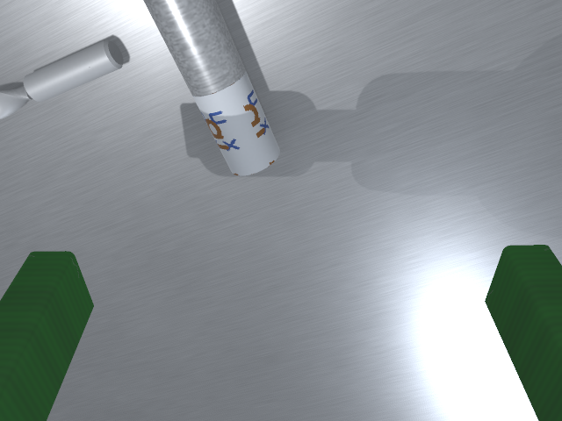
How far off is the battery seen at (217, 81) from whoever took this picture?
Maybe 13.7 cm.

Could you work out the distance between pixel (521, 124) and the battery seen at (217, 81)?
Around 10.4 cm, point to point.

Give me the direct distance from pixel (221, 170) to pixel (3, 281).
Around 12.1 cm.

